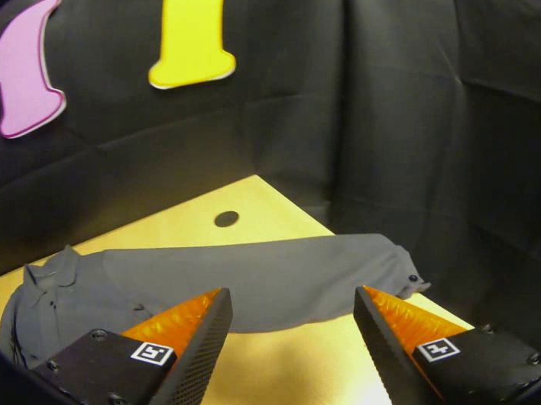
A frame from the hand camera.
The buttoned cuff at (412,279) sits 297 mm from the camera.
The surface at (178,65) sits 375 mm from the camera.
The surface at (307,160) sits 676 mm from the camera.
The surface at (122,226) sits 520 mm from the camera.
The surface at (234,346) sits 271 mm from the camera.
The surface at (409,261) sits 320 mm from the camera.
